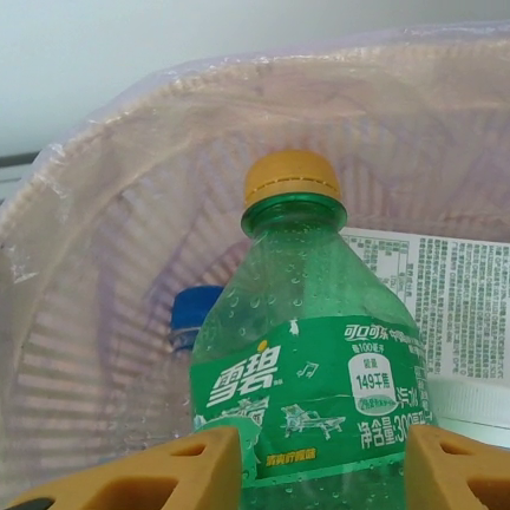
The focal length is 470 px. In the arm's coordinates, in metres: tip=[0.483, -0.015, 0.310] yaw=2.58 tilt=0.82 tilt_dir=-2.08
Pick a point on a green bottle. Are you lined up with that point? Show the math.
Green bottle: pixel (312, 378)
Spot straight below the gripper: (324, 448)
Offset right in the image ≈ -0.002 m
Offset up in the image ≈ 0.013 m
Image right, in the arm's axes = (cos(yaw), sin(yaw)) = (cos(2.58), sin(2.58)) = (-0.846, 0.533)
Image up, in the arm's axes = (-sin(yaw), cos(yaw)) = (-0.533, -0.846)
Move = offset right * image right + offset up * image up = -0.002 * (-0.846, 0.533) + 0.013 * (-0.533, -0.846) = (-0.005, -0.012) m
New position = tip + move = (0.483, -0.015) + (-0.005, -0.012) = (0.478, -0.027) m
Distance to move = sqrt((-0.005)^2 + (-0.012)^2) = 0.013 m
Lined up (within 0.02 m)? 0.013 < 0.02, so yes
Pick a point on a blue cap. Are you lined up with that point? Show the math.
Blue cap: pixel (196, 309)
Spot straight below the gripper: (324, 448)
Offset right in the image ≈ -0.052 m
Offset up in the image ≈ 0.049 m
Image right, in the arm's axes = (cos(yaw), sin(yaw)) = (cos(2.58), sin(2.58)) = (-0.846, 0.533)
Image up, in the arm's axes = (-sin(yaw), cos(yaw)) = (-0.533, -0.846)
Move = offset right * image right + offset up * image up = -0.052 * (-0.846, 0.533) + 0.049 * (-0.533, -0.846) = (0.018, -0.069) m
New position = tip + move = (0.483, -0.015) + (0.018, -0.069) = (0.501, -0.084) m
Distance to move = sqrt(0.018^2 + (-0.069)^2) = 0.071 m
Lined up (within 0.02 m)? 0.071 >= 0.02, so no
